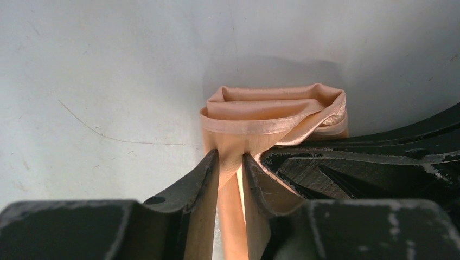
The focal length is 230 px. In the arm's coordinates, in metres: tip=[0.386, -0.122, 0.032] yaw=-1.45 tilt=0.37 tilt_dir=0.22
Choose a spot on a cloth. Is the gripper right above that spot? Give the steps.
Cloth: at (254, 119)
Where the gripper would land: (229, 154)
Offset right in the image ~ 0.015 m
Offset up in the image ~ 0.026 m
Image right, in the arm's axes = (cos(yaw), sin(yaw)) = (cos(-1.45), sin(-1.45)) = (0.121, -0.993)
Image up, in the arm's axes = (-sin(yaw), cos(yaw)) = (0.993, 0.121)
Move = offset right * image right + offset up * image up = 0.015 * (0.121, -0.993) + 0.026 * (0.993, 0.121) = (0.028, -0.012) m
Goal = tip + move = (0.386, -0.122) + (0.028, -0.012) = (0.414, -0.134) m
Distance to move = sqrt(0.028**2 + (-0.012)**2) = 0.030 m
Lined up (within 0.02 m)? 0.030 >= 0.02, so no
